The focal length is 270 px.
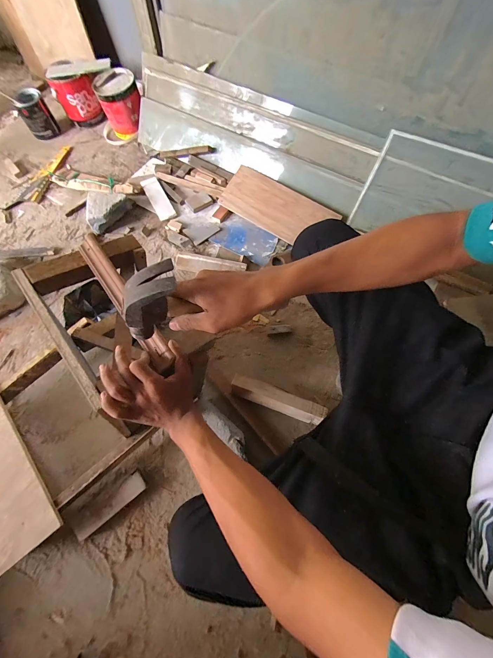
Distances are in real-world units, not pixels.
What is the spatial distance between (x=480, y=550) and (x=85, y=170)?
1.403 metres

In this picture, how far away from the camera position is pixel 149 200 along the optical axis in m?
0.949

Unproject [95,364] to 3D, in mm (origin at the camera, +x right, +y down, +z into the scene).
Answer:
(-398, 96, 705)

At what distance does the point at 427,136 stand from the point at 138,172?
0.918 metres

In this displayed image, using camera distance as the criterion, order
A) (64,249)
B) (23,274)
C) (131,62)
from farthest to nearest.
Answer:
(131,62) > (64,249) > (23,274)

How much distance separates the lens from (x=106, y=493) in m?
0.596

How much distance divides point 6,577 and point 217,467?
620mm

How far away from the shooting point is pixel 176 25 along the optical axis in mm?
827

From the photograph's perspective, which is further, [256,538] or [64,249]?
[64,249]

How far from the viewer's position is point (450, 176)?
2.407ft

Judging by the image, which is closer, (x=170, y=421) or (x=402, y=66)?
(x=170, y=421)

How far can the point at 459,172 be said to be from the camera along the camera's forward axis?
0.723m

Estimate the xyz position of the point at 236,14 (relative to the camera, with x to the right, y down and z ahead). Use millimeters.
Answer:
(-28, -873, 773)

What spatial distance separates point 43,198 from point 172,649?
4.309ft

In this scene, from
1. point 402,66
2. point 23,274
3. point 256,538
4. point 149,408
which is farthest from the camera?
point 402,66

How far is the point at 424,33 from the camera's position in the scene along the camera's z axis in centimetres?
61.1

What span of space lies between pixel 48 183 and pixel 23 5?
646 mm

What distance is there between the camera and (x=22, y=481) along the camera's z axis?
22.18 inches

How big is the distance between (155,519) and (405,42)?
1.217 metres

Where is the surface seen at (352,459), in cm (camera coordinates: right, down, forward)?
(15.3, 19.0, 38.5)

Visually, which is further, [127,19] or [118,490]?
[127,19]

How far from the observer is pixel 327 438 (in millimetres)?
412

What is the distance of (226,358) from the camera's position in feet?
2.427
